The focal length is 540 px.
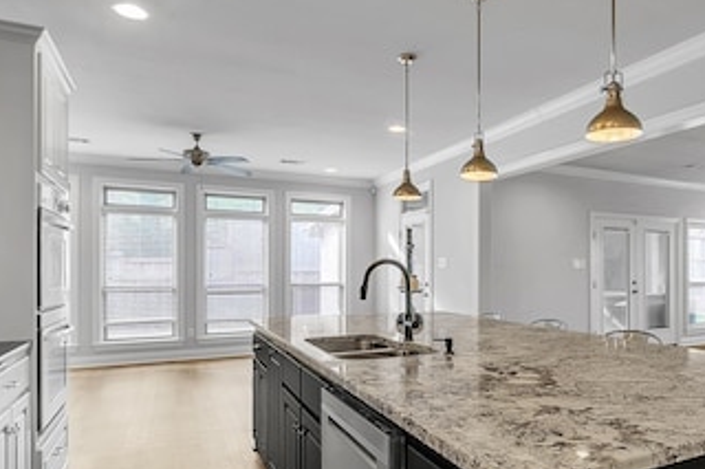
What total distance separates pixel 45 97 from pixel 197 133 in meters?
3.17

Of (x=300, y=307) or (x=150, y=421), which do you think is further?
(x=300, y=307)

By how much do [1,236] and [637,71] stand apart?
13.1ft

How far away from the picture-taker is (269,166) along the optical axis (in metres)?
8.02

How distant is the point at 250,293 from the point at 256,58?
4968 mm

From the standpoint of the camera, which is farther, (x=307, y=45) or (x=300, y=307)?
(x=300, y=307)

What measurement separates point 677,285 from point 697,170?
1.82 m

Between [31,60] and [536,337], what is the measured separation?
9.36 ft

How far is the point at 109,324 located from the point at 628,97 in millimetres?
6960

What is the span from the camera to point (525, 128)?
5145 millimetres

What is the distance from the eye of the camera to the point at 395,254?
8416 mm

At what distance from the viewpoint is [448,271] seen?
6774 mm

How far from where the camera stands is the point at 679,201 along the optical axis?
7796 mm

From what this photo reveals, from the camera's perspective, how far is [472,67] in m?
3.94

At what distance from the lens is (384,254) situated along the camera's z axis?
346 inches

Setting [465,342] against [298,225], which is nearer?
[465,342]

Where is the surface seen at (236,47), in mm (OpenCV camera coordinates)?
(-718, -1229, 3866)

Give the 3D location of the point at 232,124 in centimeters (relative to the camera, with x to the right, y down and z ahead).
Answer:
(-115, -109, 586)

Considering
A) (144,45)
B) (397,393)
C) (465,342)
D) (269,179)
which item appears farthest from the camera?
(269,179)

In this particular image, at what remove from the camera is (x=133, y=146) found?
23.2 feet

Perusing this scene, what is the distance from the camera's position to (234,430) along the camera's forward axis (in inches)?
178

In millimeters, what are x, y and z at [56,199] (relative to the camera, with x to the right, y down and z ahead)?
(-1628, -181, 3408)

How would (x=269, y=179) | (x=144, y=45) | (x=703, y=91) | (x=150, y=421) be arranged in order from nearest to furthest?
(x=703, y=91)
(x=144, y=45)
(x=150, y=421)
(x=269, y=179)
